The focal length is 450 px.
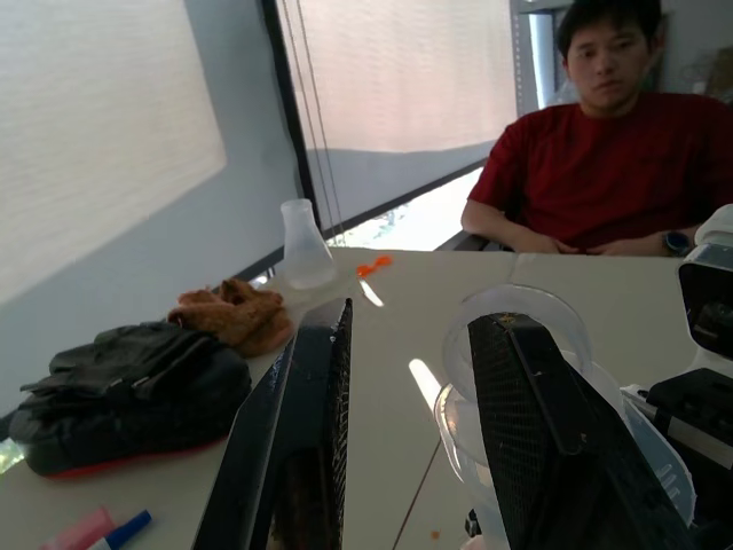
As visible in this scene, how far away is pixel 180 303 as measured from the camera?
57.3 centimetres

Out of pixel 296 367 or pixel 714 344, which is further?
pixel 714 344

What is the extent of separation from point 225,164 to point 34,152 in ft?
1.143

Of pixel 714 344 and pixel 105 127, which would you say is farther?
pixel 105 127

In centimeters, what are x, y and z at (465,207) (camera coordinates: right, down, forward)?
(26.4, -17.7, 119.1)

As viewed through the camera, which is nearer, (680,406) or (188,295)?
(680,406)

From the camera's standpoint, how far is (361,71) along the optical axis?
118.2 cm

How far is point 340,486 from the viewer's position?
0.071 meters

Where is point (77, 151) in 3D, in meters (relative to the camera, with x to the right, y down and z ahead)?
(-0.448, -0.193, 0.701)

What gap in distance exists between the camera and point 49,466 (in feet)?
1.357

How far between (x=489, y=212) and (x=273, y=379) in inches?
43.49

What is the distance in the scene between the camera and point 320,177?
46.05 inches

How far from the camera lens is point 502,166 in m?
1.123

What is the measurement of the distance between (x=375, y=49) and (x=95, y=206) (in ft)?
2.678

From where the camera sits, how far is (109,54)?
728mm

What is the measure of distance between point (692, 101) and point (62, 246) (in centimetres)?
124.6

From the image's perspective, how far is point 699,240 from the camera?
0.159 m

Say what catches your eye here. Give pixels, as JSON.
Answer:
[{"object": "table", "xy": [458, 298]}]
